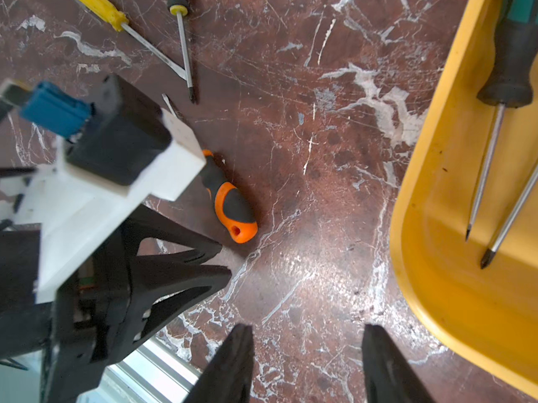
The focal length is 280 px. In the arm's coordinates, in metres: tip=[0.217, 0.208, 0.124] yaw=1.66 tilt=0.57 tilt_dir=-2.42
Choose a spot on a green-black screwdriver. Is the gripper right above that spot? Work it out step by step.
Green-black screwdriver: pixel (523, 7)
Where the gripper would land: (366, 247)
Gap right in the picture ~ 0.084 m
Gap up in the picture ~ 0.130 m
Picture right, in the arm's axes = (cos(yaw), sin(yaw)) = (cos(1.66), sin(1.66)) = (-0.089, 0.996)
Picture up, in the arm's axes = (-sin(yaw), cos(yaw)) = (-0.996, -0.089)
Move = gap right * picture right + gap up * picture up = 0.084 * (-0.089, 0.996) + 0.130 * (-0.996, -0.089) = (-0.137, 0.072) m
New position = tip + move = (0.217, 0.208) + (-0.137, 0.072) = (0.080, 0.280) m
Distance to move = sqrt((-0.137)**2 + 0.072**2) = 0.155 m
Lined up (within 0.02 m)? 0.155 >= 0.02, so no
